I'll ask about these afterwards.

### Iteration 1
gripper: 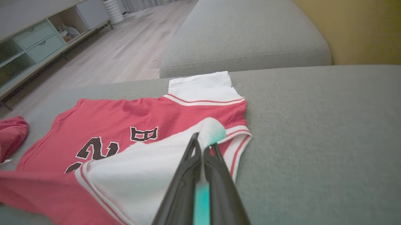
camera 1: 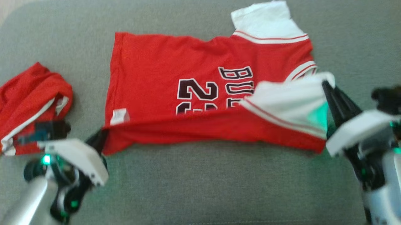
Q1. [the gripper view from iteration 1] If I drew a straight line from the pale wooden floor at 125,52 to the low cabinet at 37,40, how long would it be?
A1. I get 0.936 m.


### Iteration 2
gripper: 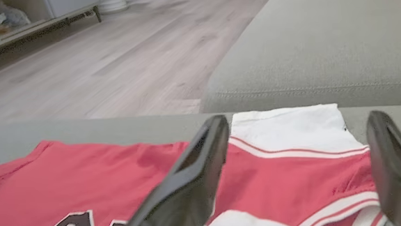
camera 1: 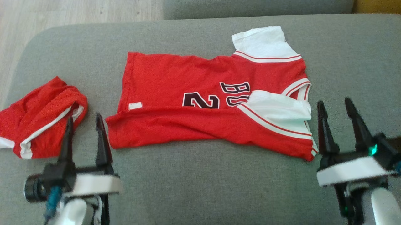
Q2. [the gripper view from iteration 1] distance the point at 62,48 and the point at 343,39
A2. Looks like 2.535 m.

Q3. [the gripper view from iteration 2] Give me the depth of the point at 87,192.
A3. Estimated at 0.380 m.

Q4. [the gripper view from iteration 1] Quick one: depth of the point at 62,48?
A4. About 1.760 m from the camera.

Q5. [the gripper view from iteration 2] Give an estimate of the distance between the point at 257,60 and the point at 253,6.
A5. roughly 2.138 m

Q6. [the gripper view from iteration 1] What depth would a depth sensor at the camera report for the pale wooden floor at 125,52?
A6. Looks like 1.658 m.

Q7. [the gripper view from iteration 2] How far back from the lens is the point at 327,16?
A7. 0.804 m, roughly.

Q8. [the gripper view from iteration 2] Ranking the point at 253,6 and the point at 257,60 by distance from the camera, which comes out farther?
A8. The more distant is the point at 253,6.

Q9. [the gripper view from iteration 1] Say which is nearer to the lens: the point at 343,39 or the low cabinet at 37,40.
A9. That's the point at 343,39.

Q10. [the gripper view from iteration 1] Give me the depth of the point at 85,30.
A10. Maybe 2.129 m.

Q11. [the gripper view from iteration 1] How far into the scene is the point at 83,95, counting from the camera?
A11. That's 0.430 m.

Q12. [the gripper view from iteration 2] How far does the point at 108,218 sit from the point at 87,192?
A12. Roughly 0.061 m in a straight line.

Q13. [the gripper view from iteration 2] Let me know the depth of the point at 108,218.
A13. Roughly 0.329 m from the viewpoint.

